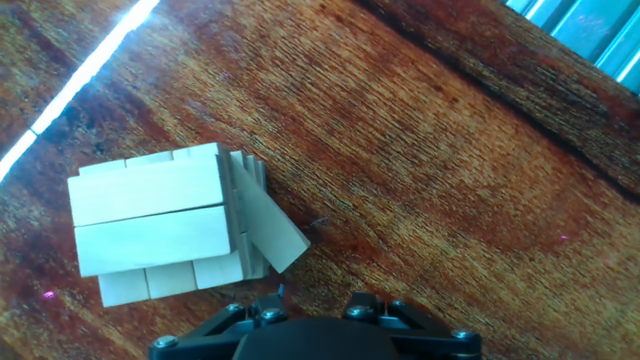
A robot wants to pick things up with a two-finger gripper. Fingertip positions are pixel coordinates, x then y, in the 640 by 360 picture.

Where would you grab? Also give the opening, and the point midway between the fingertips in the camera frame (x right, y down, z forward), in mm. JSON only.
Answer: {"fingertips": [[189, 140], [214, 295]], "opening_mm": 90, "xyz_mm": [-69, 23, 260]}

